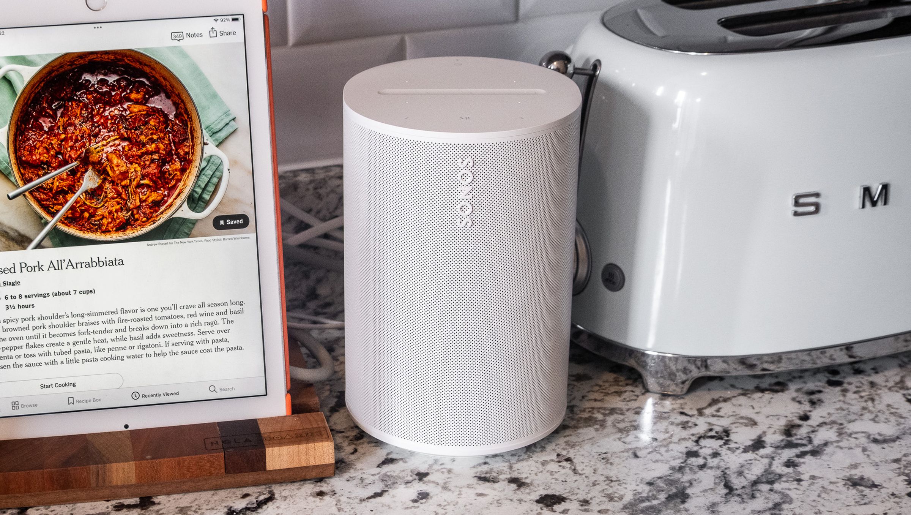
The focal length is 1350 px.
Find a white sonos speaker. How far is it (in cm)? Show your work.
Position in the image: (458, 251)
Edges: (456, 454), (464, 57)
Span in the image = √((464 − 456)² + (454 − 57)²) = 397 px
True span ≈ 19.3 cm
Depth = focal length × true span / span in the image = 1350 × 19.3 / 397 = 65.6 cm
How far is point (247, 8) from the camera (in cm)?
64.2
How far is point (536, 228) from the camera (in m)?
0.65
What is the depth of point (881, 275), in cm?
73.1
